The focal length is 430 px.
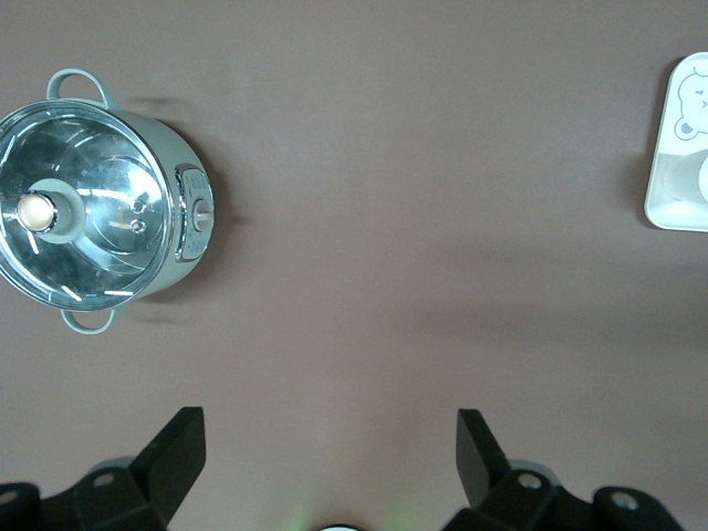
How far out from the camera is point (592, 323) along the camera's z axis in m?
0.610

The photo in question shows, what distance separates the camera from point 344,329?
0.635 meters

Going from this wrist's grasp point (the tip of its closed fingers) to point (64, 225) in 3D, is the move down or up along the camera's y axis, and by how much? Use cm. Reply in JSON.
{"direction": "up", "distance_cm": 11.0}

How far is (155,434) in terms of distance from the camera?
68.7 centimetres

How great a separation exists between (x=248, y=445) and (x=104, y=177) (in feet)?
1.461

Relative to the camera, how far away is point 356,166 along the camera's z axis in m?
0.591

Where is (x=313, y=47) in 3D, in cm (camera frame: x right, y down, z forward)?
(-5.8, -29.6, 56.6)

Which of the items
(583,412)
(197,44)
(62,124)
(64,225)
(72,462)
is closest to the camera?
(64,225)

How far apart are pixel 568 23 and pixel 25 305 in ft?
2.871

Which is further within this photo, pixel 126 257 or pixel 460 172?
pixel 460 172

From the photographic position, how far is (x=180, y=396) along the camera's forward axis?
26.45 inches

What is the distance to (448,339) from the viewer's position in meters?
0.627

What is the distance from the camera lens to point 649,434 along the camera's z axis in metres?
0.634

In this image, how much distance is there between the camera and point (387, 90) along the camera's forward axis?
0.570 meters

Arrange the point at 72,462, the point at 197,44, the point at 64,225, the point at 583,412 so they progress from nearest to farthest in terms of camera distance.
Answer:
the point at 64,225, the point at 197,44, the point at 583,412, the point at 72,462

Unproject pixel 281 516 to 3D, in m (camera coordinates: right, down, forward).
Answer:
(-0.125, 0.404, 0.699)

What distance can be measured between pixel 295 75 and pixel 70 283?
39.3 cm

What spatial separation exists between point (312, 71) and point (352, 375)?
17.12 inches

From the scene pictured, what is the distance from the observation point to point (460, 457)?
145 mm

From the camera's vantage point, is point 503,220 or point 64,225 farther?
point 503,220

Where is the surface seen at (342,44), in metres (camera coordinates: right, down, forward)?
(-0.020, -0.298, 0.563)

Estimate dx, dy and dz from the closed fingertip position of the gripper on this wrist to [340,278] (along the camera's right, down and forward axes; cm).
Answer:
(-1.5, -5.1, 45.7)

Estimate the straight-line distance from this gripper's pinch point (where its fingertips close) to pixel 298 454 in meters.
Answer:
0.568

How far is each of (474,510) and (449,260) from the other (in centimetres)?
53.3

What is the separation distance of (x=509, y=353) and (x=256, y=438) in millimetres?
413

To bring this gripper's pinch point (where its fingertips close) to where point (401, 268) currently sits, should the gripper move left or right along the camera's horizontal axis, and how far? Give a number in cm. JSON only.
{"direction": "right", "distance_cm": 7.2}

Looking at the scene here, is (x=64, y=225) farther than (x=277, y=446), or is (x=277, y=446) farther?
(x=277, y=446)
